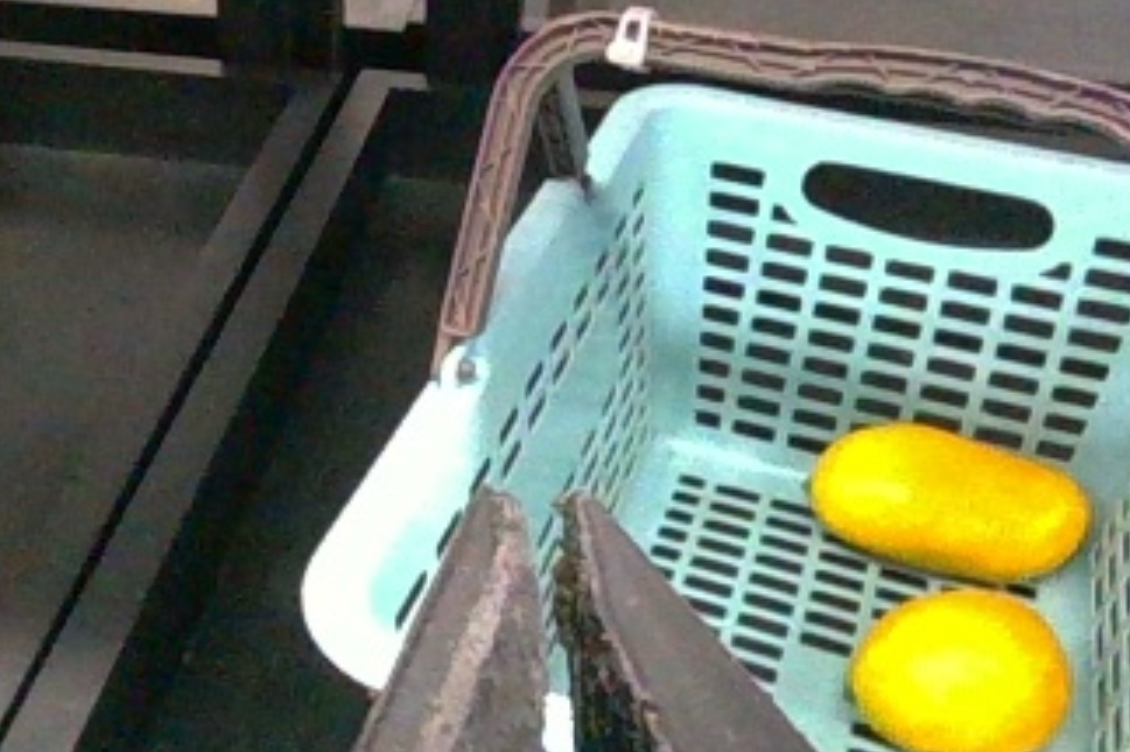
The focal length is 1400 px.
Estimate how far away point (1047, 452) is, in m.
0.65
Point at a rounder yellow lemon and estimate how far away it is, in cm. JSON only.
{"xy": [960, 673], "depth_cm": 54.4}
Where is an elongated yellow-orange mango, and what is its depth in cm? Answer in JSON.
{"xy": [953, 505], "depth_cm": 61.6}
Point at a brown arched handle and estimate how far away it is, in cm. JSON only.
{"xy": [953, 92], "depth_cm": 40.8}
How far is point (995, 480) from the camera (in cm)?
61.9
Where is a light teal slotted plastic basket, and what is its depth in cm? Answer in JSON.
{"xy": [673, 299], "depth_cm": 68.9}
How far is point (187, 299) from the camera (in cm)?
73.6
